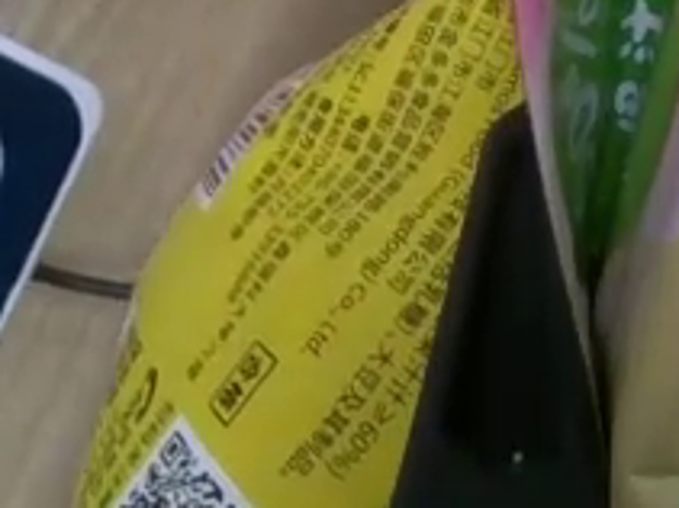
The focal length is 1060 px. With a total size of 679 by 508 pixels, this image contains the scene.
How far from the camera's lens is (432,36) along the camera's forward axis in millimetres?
129

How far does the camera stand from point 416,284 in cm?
11.5

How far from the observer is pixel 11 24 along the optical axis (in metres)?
0.276

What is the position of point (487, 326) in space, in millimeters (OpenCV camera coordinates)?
(12, 6, 86)

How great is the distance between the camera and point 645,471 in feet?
0.223

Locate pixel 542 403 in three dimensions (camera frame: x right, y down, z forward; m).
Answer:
(0.015, 0.011, 0.079)

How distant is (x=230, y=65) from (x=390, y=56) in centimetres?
20.8

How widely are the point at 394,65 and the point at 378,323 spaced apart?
0.115 feet

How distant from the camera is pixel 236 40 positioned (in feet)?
1.092

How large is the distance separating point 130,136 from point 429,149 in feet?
0.681

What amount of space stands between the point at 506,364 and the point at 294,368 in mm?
42

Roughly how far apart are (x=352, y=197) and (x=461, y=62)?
2.1 centimetres

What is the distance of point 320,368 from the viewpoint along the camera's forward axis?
0.389ft

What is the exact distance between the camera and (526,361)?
0.083 meters

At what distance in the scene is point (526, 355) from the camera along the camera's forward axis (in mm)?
83

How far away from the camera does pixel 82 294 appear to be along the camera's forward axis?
1.073 ft

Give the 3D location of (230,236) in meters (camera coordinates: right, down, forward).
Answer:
(-0.014, -0.002, 0.135)
